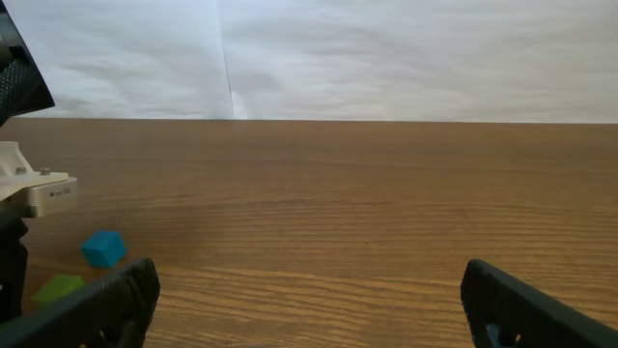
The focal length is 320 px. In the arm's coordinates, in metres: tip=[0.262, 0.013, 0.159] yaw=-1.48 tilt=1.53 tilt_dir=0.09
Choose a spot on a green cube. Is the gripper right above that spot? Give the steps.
Green cube: pixel (63, 284)
Where the gripper would land: below the picture
Error right in the picture ≈ -0.222 m
Error up in the picture ≈ 0.115 m
Picture right, in the arm's axes = (cos(yaw), sin(yaw)) = (cos(-1.48), sin(-1.48)) = (0.091, -0.996)
Picture up, in the arm's axes = (-sin(yaw), cos(yaw)) = (0.996, 0.091)
Move = error right × picture right + error up × picture up = -0.222 × (0.091, -0.996) + 0.115 × (0.996, 0.091) = (0.094, 0.232) m
New position = tip + move = (0.262, 0.013) + (0.094, 0.232) = (0.356, 0.245) m
Distance to move = √(0.094² + 0.232²) = 0.250 m
Lined up (within 0.02 m)? 0.250 ≥ 0.02, so no
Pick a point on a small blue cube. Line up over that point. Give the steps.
Small blue cube: pixel (103, 249)
Where the gripper would land: below the picture
Error right in the picture ≈ -0.216 m
Error up in the picture ≈ 0.163 m
Picture right, in the arm's axes = (cos(yaw), sin(yaw)) = (cos(-1.48), sin(-1.48)) = (0.091, -0.996)
Picture up, in the arm's axes = (-sin(yaw), cos(yaw)) = (0.996, 0.091)
Move = error right × picture right + error up × picture up = -0.216 × (0.091, -0.996) + 0.163 × (0.996, 0.091) = (0.143, 0.230) m
New position = tip + move = (0.262, 0.013) + (0.143, 0.230) = (0.405, 0.243) m
Distance to move = √(0.143² + 0.230²) = 0.271 m
Already lined up (within 0.02 m)? 0.271 ≥ 0.02, so no
